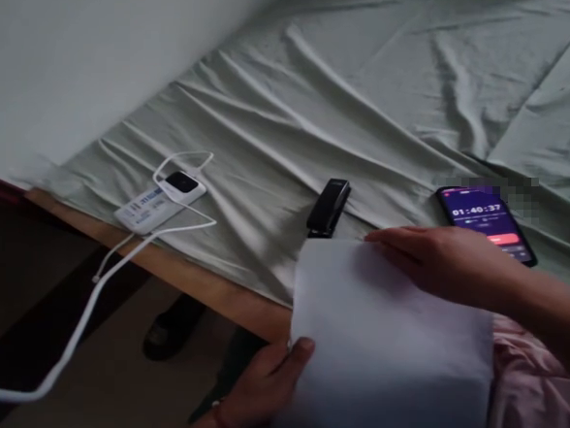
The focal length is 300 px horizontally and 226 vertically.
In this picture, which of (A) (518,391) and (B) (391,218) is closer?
(A) (518,391)

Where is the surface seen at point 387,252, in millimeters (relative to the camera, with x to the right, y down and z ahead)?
(96, 47, 278)

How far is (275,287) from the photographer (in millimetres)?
403

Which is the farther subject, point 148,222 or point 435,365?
point 148,222

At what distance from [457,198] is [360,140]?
205mm

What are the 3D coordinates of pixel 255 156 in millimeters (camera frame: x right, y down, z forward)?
(-51, -129, 562)

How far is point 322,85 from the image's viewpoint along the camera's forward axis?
0.646m

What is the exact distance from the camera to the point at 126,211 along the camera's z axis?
1.686 ft

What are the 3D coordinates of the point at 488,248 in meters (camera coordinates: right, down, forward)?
(0.163, 0.036, 0.231)

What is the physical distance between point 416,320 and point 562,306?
131 mm

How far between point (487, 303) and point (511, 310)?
0.016 meters

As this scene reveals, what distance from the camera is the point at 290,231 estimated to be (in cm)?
45.0

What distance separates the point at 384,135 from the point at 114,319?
1.046 m

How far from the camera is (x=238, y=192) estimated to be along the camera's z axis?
521 mm

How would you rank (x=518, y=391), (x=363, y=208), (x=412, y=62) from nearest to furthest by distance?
(x=518, y=391) → (x=363, y=208) → (x=412, y=62)

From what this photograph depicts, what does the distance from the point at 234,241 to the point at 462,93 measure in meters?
0.508

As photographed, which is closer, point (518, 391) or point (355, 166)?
point (518, 391)

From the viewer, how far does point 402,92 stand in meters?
0.590

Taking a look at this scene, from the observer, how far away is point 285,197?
49.4cm

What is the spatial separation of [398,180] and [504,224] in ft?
0.545

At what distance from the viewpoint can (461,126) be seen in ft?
1.658

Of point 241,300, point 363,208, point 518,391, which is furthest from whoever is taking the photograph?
point 363,208

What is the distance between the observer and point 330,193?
0.435m
